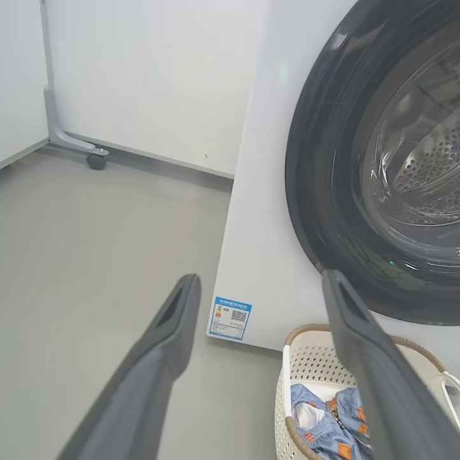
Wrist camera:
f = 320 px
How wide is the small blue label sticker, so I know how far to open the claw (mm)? 62 mm
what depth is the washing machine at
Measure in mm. 432 mm
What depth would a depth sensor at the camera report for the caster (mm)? 1014 mm
